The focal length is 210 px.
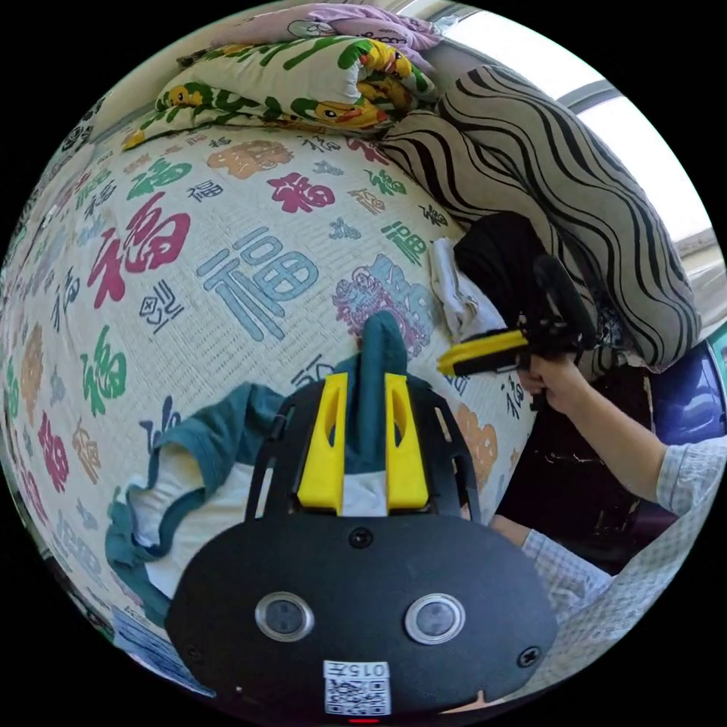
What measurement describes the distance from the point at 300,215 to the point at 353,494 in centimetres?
47.7

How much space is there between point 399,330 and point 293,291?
17.4 cm

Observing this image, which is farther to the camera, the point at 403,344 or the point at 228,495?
the point at 403,344

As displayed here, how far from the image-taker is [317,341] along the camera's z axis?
293mm

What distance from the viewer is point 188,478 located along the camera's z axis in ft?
0.63

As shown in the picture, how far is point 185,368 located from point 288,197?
361mm

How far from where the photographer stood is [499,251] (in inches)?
15.06

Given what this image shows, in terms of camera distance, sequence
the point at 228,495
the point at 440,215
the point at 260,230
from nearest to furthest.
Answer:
the point at 228,495, the point at 260,230, the point at 440,215

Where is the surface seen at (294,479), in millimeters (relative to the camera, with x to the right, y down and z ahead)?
(-25, 37, 65)

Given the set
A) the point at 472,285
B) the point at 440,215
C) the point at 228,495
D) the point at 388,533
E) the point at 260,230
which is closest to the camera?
the point at 388,533

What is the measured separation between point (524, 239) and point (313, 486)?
63.6 centimetres

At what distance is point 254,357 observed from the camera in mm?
255

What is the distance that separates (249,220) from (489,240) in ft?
1.62

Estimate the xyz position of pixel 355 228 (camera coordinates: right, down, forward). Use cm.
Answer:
(-2.1, -28.1, 36.2)

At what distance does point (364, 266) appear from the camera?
0.35 meters

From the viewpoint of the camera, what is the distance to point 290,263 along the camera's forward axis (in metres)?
0.30

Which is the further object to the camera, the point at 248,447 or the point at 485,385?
the point at 485,385

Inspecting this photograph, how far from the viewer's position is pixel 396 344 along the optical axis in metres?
0.32

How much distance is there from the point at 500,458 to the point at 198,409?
57.6cm

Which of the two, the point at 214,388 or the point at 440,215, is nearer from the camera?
the point at 214,388

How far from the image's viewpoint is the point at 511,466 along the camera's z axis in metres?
0.43

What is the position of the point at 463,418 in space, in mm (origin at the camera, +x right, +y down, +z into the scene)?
(184, 88, 374)

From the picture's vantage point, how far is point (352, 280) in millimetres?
334
